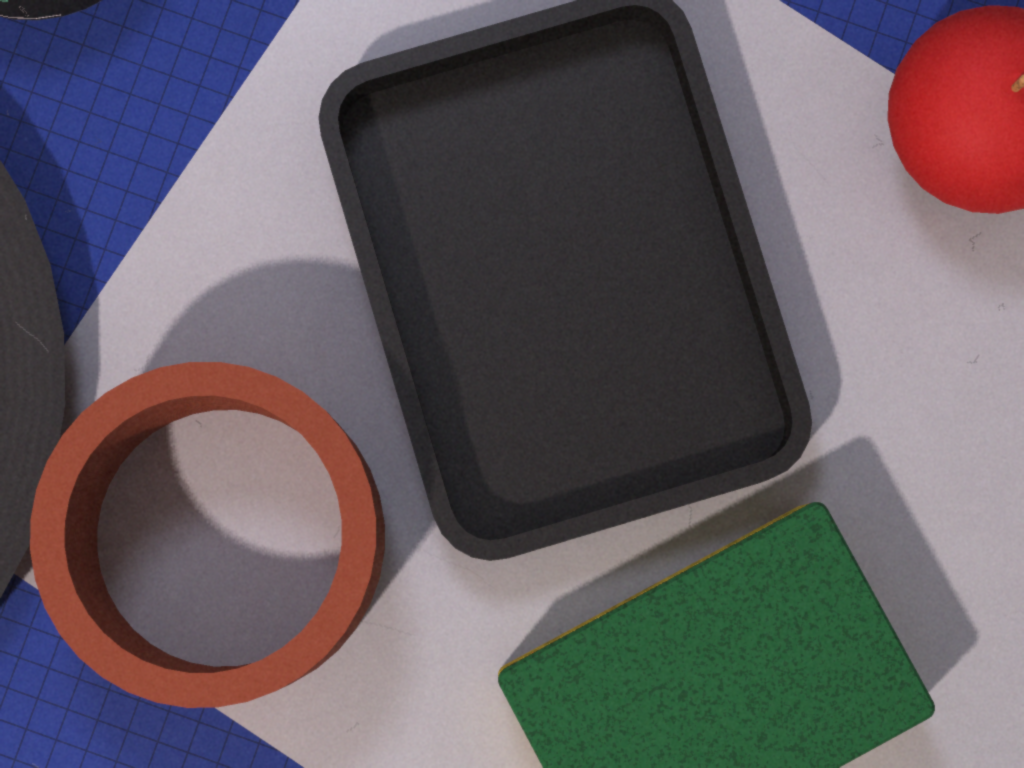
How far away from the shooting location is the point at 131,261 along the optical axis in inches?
24.89

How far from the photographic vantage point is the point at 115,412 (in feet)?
1.902

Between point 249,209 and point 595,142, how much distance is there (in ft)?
0.348

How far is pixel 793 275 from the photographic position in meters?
0.634

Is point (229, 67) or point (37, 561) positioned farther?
point (229, 67)

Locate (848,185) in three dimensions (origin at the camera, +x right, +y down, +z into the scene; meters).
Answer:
(0.102, -0.060, 0.636)

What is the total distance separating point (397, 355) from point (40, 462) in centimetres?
10.8

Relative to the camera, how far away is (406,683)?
62.1cm

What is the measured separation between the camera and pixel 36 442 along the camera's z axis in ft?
2.005

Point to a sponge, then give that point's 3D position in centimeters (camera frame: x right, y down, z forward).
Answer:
[727, 664], at (6.1, 7.9, 59.2)

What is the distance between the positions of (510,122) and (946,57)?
0.130 m

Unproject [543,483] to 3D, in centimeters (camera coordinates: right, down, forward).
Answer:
(0.9, 2.9, 62.4)

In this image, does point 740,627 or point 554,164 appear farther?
point 554,164

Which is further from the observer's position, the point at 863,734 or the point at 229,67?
the point at 229,67

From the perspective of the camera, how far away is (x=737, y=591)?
0.594 metres

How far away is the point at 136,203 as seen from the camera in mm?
634

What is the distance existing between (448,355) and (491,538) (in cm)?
5.6

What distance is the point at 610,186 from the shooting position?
0.633 metres
